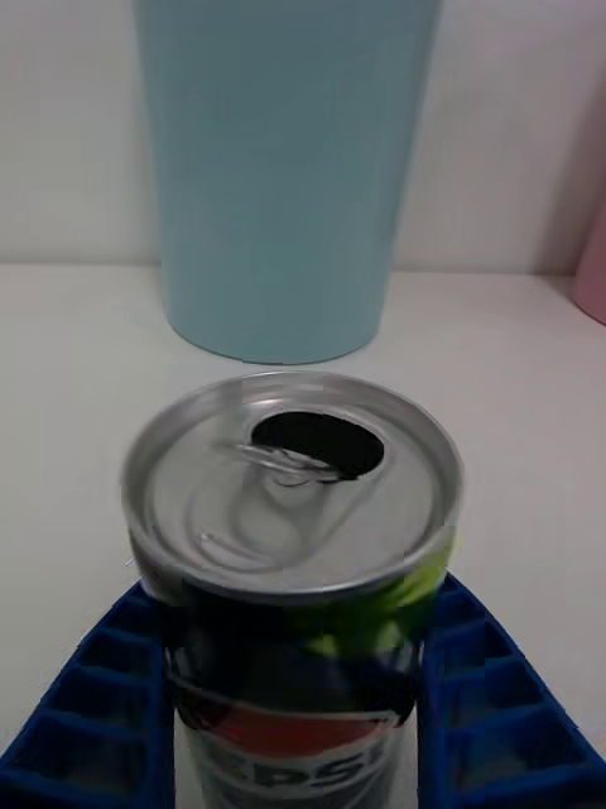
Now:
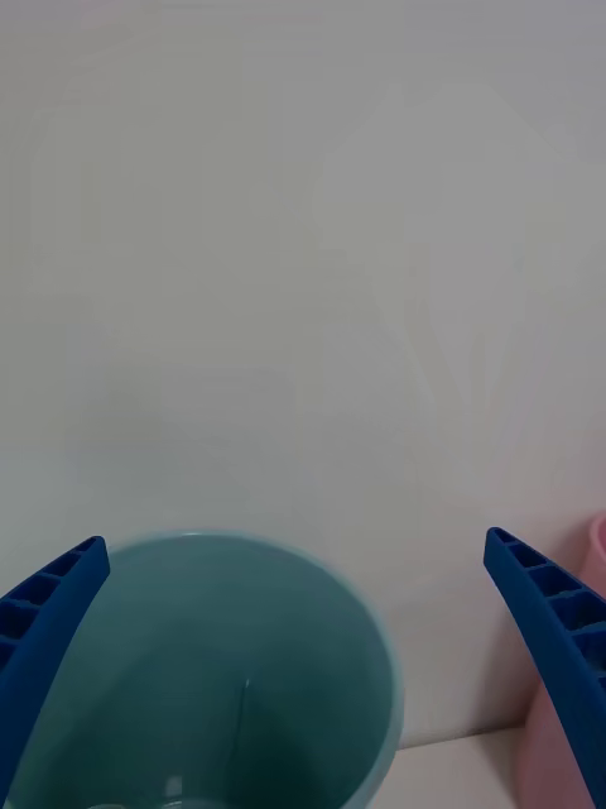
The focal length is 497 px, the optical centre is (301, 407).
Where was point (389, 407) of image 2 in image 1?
out of view
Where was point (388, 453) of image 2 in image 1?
out of view
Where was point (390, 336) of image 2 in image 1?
out of view
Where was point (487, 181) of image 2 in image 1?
out of view
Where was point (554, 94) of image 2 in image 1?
out of view
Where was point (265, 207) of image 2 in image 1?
out of view
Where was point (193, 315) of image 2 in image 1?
out of view
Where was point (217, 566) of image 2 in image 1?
out of view
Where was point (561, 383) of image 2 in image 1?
out of view
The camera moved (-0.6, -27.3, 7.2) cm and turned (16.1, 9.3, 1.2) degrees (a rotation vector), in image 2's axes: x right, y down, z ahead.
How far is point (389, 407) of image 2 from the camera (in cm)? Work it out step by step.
Match in image 1: out of view, so can't triangulate
Depth ≈ 28.8 cm
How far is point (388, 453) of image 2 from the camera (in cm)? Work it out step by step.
Match in image 1: out of view, so can't triangulate
Depth ≈ 29.9 cm
